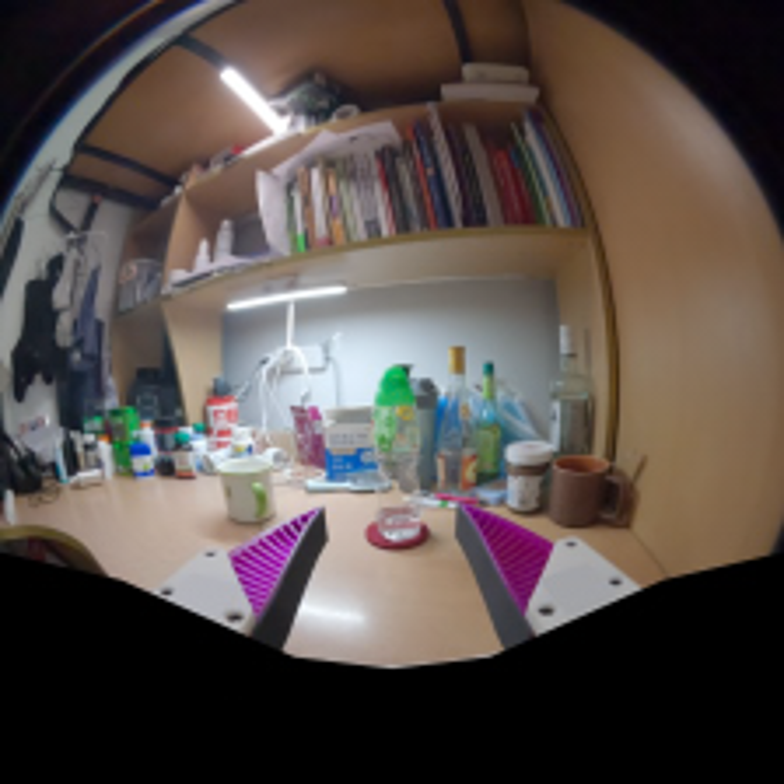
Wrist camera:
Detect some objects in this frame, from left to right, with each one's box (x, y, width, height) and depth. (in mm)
- light green mug: [217, 455, 59, 67]; 411 mm
- book: [312, 161, 20, 87]; 525 mm
- book: [322, 161, 24, 84]; 523 mm
- red round coaster: [364, 522, 66, 28]; 402 mm
- clear plastic bottle: [374, 368, 46, 174]; 369 mm
- book: [402, 136, 28, 95]; 482 mm
- book: [413, 122, 39, 106]; 445 mm
- book: [427, 102, 35, 126]; 445 mm
- clear glass bottle: [438, 346, 38, 148]; 536 mm
- book: [462, 122, 42, 106]; 423 mm
- green glass bottle: [476, 364, 24, 119]; 571 mm
- brown mug: [546, 455, 84, 73]; 351 mm
- clear glass bottle: [550, 326, 42, 129]; 476 mm

